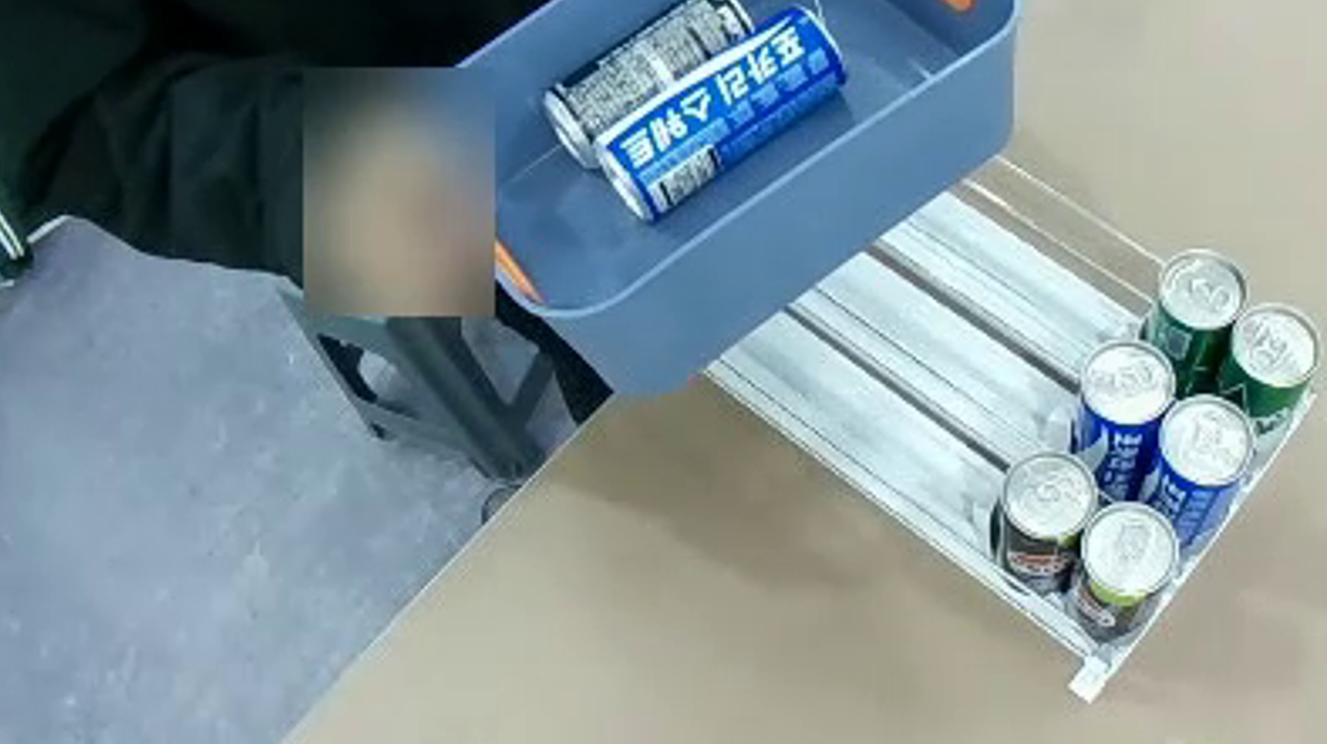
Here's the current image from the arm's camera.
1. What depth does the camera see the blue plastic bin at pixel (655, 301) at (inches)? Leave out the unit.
21.6
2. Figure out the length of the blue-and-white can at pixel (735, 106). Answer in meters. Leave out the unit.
0.135
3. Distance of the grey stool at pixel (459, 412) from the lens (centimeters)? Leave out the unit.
162.6
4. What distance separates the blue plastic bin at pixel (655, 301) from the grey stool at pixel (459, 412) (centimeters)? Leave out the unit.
116.2
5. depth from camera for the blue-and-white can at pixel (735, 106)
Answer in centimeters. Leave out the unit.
61.1
